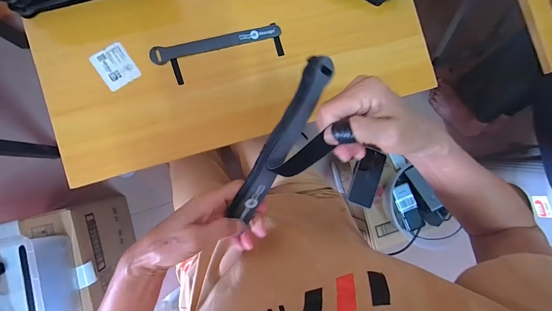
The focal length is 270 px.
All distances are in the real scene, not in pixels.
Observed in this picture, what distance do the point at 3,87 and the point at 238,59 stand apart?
0.915 m

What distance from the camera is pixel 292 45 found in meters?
0.441

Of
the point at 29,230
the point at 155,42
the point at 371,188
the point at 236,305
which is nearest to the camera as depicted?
the point at 236,305

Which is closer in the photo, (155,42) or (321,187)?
(155,42)

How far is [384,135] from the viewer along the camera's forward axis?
212mm

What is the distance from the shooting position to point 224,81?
16.71 inches

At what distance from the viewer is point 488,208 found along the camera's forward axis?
29.9 cm

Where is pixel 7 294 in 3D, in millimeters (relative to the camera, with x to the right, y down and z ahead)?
(-550, 285, 563)

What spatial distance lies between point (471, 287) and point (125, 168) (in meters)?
0.443

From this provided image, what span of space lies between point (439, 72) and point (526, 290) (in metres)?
1.054

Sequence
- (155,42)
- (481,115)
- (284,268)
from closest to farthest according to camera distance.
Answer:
(284,268)
(155,42)
(481,115)

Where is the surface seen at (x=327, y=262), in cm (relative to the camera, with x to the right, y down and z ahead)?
(5.0, 10.2, 26.3)

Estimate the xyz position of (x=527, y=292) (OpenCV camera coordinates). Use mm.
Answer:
(196, 107, 214)

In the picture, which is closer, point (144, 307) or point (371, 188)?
point (144, 307)

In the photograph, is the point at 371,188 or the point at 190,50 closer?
the point at 190,50

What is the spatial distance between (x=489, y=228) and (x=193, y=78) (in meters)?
0.435

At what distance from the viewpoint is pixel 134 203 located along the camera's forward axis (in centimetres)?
90.8

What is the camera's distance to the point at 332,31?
18.19 inches

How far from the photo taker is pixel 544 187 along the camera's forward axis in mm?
757

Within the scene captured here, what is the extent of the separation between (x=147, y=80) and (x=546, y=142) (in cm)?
92.8

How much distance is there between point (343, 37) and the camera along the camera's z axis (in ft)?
1.542

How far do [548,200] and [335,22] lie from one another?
0.794 meters

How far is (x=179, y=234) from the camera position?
0.249m
